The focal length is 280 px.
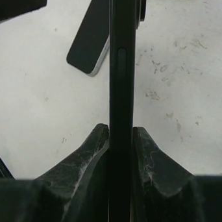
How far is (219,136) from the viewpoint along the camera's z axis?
263mm

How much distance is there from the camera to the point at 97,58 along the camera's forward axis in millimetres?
384

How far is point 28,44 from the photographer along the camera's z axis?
52.3 centimetres

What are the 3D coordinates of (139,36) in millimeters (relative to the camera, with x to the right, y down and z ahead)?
(37, -94, 350)

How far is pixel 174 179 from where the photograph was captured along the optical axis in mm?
79

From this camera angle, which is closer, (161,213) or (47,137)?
(161,213)

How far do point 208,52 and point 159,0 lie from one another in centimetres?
10.2

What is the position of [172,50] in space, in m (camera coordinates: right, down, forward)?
(0.070, -0.068, 0.315)

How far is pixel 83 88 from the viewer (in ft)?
1.318

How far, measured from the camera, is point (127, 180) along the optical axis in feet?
0.329

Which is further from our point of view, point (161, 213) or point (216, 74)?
point (216, 74)

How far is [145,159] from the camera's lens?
9.6 centimetres

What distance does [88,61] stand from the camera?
39.5 centimetres

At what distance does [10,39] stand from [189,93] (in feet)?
1.380

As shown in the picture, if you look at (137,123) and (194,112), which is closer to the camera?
(194,112)

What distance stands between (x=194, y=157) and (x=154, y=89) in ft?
0.295

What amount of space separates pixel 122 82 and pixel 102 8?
33.6 centimetres
